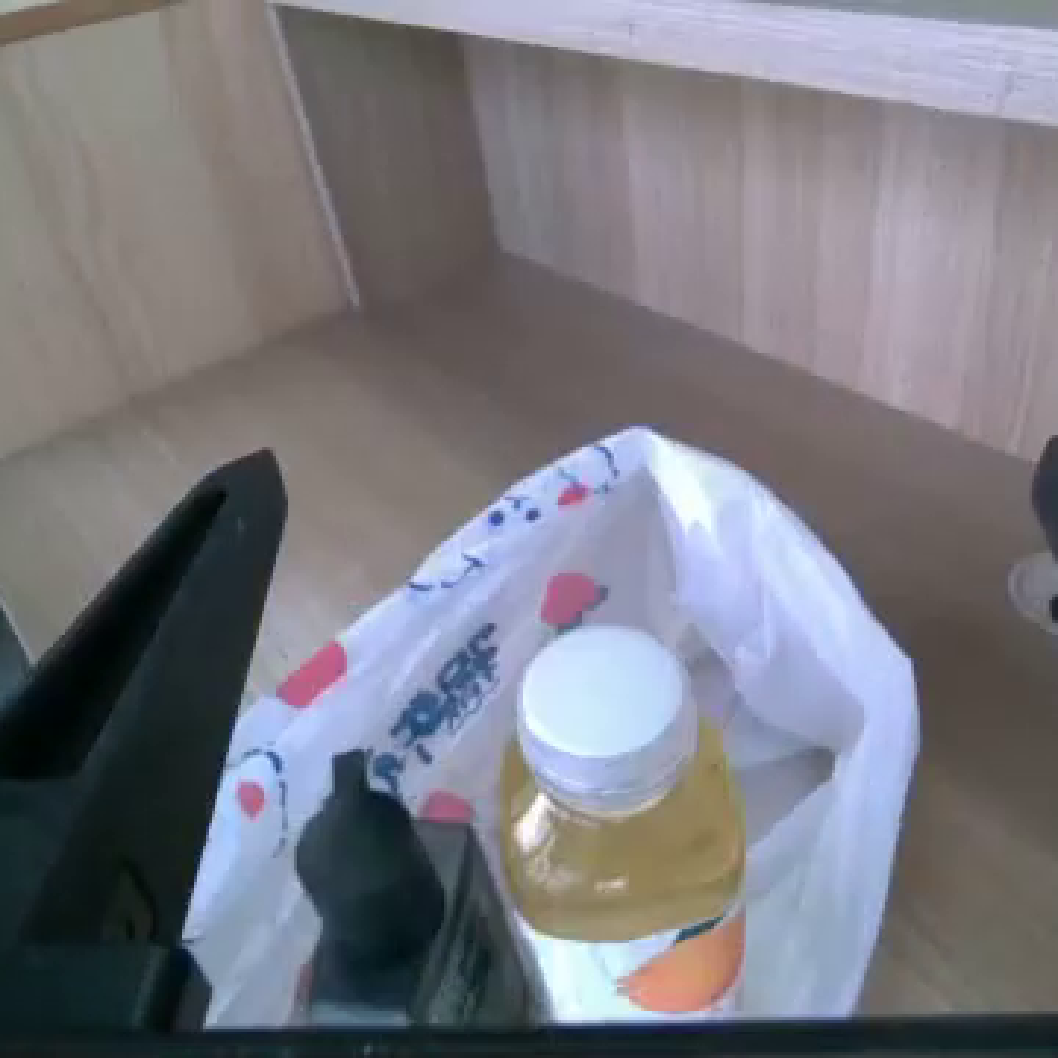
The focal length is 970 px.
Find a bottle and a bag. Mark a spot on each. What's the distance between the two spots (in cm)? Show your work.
Bottle: at (624, 812), depth ≈ 20.0 cm
Bag: at (636, 539), depth ≈ 39.1 cm
Gap across the image ≈ 5.6 cm
Depth gap = 39.1 − 20.0 = 19.1 cm
Total distance = √(gap across the image² + depth gap²) = √(5.6² + 19.1²) = 19.9 cm
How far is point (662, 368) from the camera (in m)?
0.687
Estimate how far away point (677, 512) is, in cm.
38.7
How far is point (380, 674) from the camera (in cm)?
32.6
